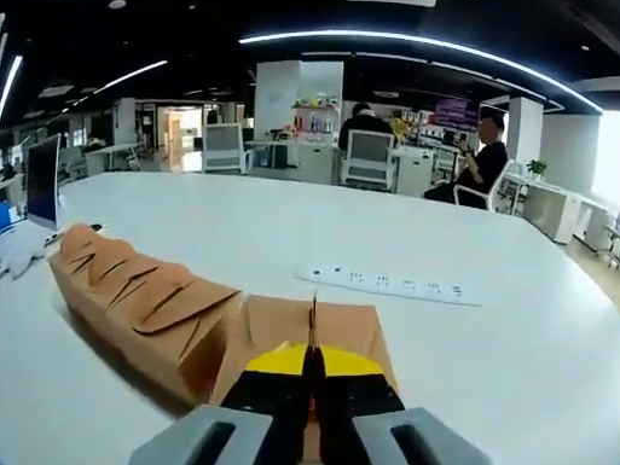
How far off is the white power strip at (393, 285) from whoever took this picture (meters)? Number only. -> 0.37
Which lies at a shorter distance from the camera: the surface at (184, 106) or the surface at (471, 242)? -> surface at (471, 242)
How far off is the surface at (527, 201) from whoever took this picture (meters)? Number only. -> 2.82
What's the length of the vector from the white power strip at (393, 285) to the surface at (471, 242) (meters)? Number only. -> 0.31
